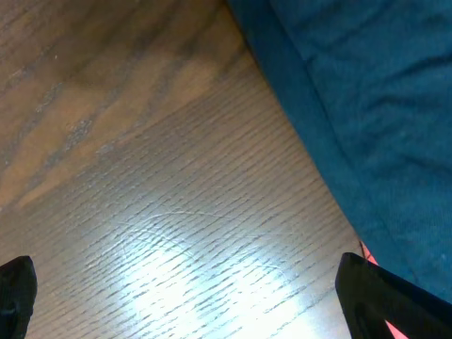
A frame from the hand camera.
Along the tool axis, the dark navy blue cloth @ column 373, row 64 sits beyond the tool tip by 10 centimeters.
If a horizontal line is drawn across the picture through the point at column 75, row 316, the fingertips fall above it.
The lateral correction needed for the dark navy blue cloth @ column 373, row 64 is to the right.
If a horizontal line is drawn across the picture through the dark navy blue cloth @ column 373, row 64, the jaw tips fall below it.
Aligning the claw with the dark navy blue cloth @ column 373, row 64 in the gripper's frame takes 10 centimeters to the right and 5 centimeters up.
